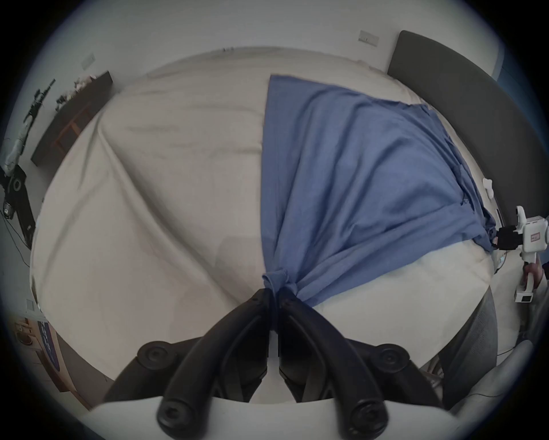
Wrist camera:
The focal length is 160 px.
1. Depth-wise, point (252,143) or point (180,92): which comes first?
point (252,143)
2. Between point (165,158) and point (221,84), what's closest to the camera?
point (165,158)
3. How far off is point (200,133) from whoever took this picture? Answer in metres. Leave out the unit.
0.209
